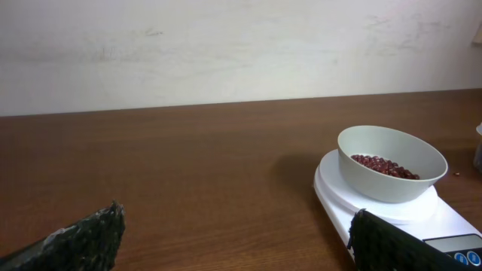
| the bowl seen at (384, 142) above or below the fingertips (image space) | above |
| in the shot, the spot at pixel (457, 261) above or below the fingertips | below |
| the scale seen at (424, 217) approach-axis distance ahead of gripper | 5.7 in |
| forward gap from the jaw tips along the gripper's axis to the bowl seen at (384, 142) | 9.5 in |
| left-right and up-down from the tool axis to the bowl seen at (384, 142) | right 8.1 in, down 3.6 in |
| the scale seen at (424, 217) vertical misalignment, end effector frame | down 5.5 in |
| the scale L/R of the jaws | right |
